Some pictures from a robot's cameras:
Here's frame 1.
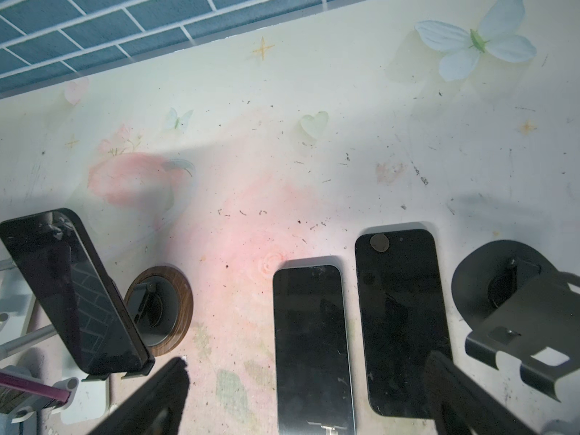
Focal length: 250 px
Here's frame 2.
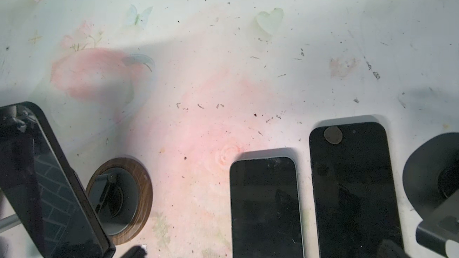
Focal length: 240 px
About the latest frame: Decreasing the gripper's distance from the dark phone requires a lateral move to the left.
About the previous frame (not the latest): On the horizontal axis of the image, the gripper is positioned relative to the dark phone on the right.
